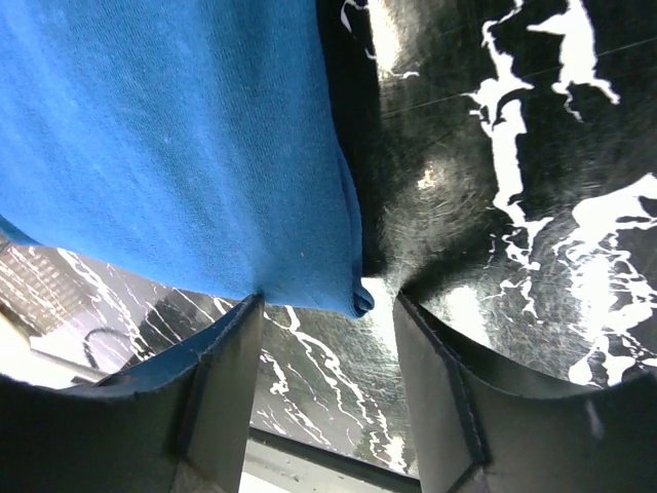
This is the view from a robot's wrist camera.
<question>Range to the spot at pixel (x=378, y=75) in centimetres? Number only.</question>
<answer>9.7</answer>
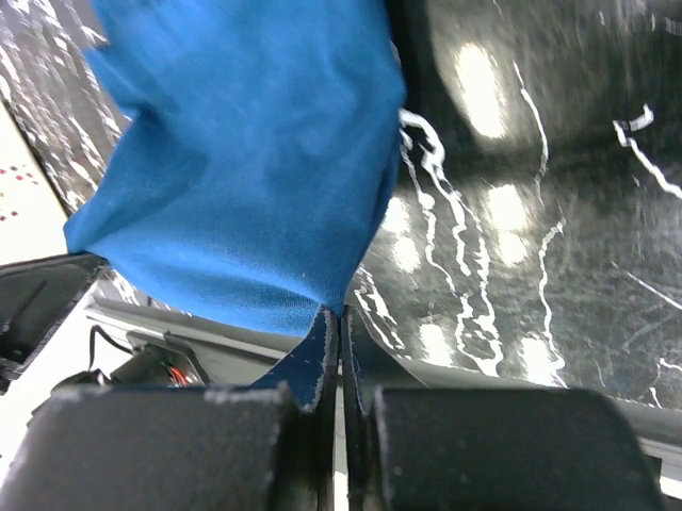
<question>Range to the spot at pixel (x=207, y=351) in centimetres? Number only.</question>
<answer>46.6</answer>
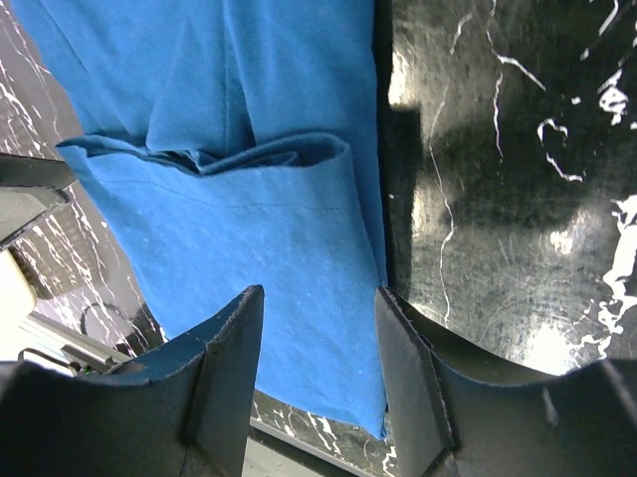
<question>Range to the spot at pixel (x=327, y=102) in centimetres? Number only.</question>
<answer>14.3</answer>
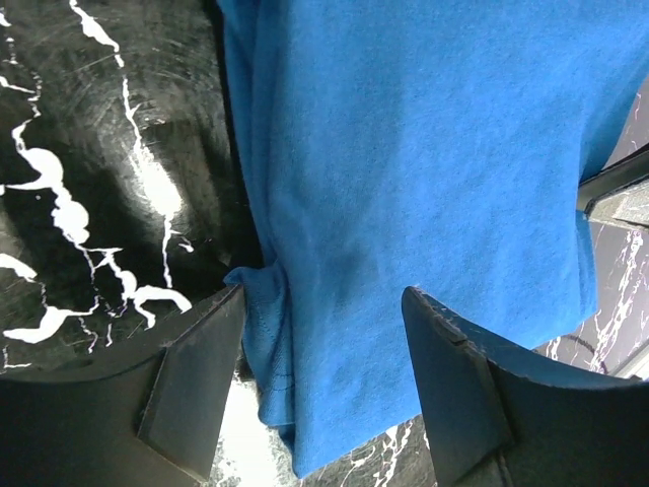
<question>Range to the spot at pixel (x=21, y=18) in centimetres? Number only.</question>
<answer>9.5</answer>
